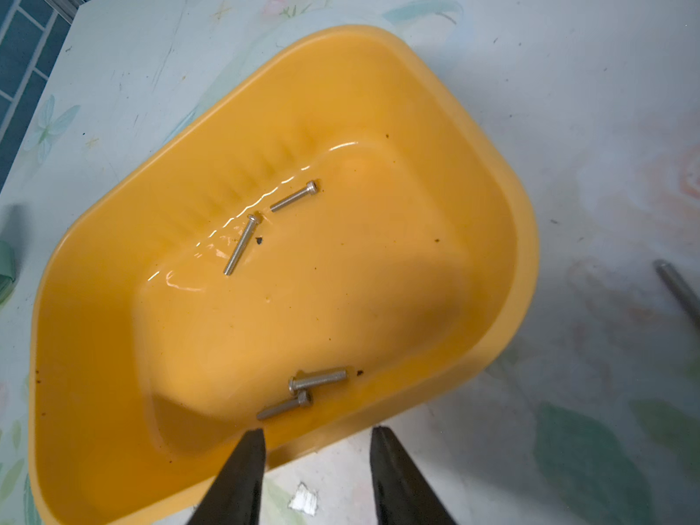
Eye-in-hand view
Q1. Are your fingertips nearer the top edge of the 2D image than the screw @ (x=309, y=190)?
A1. no

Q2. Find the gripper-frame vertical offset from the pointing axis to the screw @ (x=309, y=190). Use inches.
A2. up 2 in

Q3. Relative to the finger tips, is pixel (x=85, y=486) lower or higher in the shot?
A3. lower

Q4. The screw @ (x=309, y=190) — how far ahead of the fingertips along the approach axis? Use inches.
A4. 5 in

